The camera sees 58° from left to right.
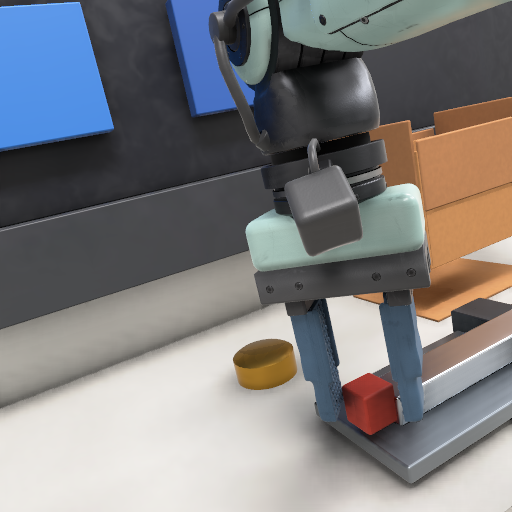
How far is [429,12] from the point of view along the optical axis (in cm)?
14.9

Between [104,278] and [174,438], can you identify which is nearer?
[174,438]

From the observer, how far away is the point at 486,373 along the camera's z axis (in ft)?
1.09

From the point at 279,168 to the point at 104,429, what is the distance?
307 millimetres

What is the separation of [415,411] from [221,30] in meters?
0.23

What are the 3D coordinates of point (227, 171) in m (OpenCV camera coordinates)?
(-0.034, -0.101, 0.553)

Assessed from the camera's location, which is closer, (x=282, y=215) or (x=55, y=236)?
(x=282, y=215)

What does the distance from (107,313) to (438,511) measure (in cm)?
40.7

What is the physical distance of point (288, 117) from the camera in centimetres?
22.8

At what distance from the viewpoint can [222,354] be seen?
0.52 metres

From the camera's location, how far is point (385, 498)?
0.28 metres

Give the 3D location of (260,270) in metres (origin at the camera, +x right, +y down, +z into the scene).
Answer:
(0.003, 0.008, 0.270)

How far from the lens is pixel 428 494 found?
27.1 centimetres

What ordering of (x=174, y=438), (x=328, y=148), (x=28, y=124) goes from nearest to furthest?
(x=328, y=148) < (x=174, y=438) < (x=28, y=124)

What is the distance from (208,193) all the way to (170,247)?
73 mm

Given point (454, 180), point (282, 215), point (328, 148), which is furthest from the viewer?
point (454, 180)

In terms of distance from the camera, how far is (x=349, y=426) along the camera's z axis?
12.65 inches

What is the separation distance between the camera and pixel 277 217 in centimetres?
25.9

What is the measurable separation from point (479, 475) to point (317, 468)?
9.9 cm

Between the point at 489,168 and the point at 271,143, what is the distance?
34.5cm

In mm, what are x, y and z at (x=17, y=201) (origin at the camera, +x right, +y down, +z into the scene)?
(-235, -54, 457)

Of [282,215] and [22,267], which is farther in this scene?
[22,267]

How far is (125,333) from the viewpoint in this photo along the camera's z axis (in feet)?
1.84
